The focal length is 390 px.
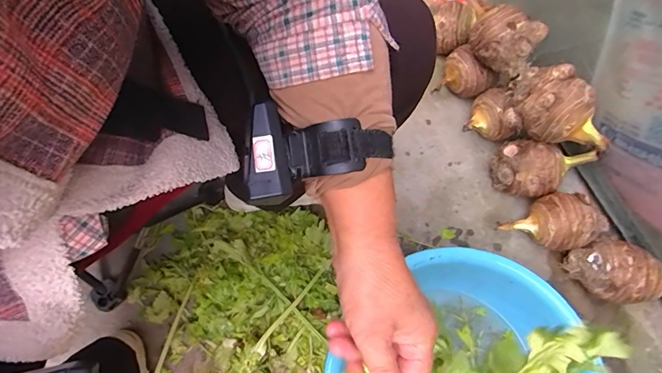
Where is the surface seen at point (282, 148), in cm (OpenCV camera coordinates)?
(-3.5, -2.7, 27.3)

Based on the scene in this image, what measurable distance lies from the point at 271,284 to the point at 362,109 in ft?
1.393

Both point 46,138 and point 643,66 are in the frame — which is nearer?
point 46,138

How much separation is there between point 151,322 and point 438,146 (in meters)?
0.603

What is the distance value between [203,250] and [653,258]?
2.406 feet

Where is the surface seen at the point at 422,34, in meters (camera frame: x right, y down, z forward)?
(0.084, -0.138, 0.351)

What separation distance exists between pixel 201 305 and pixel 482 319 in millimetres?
458

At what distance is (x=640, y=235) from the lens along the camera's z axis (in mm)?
660

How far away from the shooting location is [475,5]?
67.5cm

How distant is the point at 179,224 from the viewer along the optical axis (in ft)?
2.218

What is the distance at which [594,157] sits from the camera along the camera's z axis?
66.8 cm

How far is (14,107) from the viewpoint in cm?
15.4

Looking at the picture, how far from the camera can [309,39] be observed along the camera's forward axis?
259 millimetres

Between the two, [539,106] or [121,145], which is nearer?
[121,145]

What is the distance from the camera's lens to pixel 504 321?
0.626 metres

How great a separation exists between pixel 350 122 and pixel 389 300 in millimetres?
121

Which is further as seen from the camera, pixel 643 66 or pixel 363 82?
pixel 643 66

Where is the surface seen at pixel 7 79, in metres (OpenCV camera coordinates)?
(-0.125, -0.041, 0.149)

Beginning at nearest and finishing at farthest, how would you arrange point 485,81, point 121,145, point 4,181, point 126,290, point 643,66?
point 4,181 < point 121,145 < point 643,66 < point 126,290 < point 485,81

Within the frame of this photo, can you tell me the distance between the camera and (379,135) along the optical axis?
10.72 inches

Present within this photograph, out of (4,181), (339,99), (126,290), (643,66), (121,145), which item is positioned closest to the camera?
(4,181)

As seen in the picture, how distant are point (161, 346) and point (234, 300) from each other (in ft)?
0.454

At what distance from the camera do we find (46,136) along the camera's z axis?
0.618 ft
